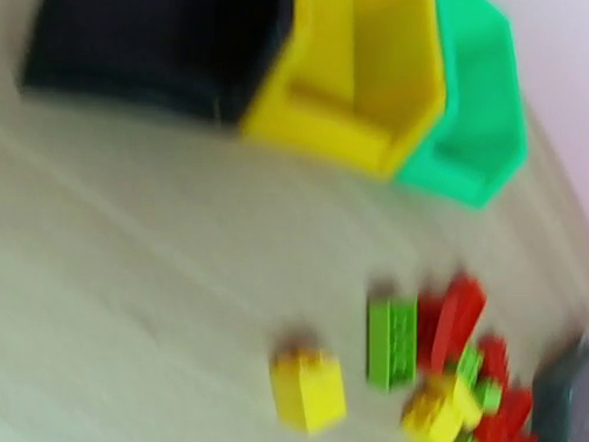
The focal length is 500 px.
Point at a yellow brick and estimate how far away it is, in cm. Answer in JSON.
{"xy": [309, 394], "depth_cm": 28.5}
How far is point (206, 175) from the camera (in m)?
0.282
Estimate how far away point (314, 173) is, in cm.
32.6
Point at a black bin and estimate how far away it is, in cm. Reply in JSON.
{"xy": [166, 7], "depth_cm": 26.3}
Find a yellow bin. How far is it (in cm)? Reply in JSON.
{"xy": [354, 91], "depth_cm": 34.2}
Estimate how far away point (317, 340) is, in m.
0.326
